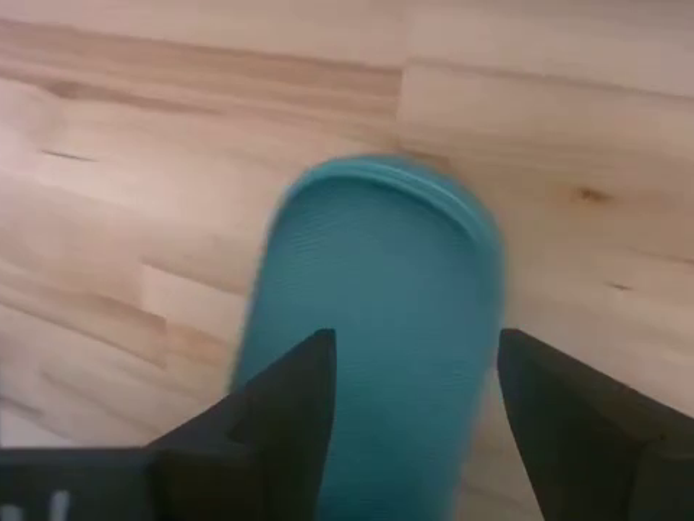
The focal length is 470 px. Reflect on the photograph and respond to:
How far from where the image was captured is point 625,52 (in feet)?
0.407

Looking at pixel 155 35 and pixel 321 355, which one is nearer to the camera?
pixel 321 355

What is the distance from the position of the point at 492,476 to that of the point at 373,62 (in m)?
0.156

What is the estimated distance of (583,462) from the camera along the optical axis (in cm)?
6.9

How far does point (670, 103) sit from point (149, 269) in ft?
0.665

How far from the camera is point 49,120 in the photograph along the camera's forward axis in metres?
0.210

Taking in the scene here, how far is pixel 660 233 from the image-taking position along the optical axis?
13.2 cm

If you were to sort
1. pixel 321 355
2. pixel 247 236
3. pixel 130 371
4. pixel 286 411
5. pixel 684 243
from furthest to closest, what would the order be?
1. pixel 130 371
2. pixel 247 236
3. pixel 684 243
4. pixel 321 355
5. pixel 286 411

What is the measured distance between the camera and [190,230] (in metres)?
0.198

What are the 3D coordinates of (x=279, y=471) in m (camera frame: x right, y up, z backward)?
(-0.009, -0.028, -0.063)

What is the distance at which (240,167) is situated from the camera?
0.180m

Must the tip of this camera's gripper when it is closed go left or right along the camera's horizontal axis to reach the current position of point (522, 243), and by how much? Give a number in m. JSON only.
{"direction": "right", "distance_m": 0.039}

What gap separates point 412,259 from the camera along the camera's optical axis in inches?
6.07

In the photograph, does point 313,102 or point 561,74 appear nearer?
point 561,74

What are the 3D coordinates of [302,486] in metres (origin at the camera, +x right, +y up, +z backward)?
(-0.007, -0.036, -0.076)

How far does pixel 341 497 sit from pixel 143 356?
114mm

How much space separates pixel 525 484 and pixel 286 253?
0.405 feet

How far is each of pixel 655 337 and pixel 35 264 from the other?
0.885 feet

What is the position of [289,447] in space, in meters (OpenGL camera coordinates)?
(-0.008, -0.027, -0.067)

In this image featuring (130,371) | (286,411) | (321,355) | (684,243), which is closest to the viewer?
(286,411)

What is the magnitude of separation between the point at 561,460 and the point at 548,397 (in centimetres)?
1.0

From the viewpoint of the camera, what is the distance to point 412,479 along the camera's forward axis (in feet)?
0.582

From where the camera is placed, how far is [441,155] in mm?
151

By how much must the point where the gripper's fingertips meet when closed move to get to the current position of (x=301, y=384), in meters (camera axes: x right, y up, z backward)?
(-0.025, -0.001, 0.032)

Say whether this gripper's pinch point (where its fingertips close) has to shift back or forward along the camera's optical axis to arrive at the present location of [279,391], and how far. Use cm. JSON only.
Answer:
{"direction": "back", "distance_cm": 3.5}

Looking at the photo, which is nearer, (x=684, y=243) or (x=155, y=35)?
(x=684, y=243)

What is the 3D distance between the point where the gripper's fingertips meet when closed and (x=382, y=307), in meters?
0.055
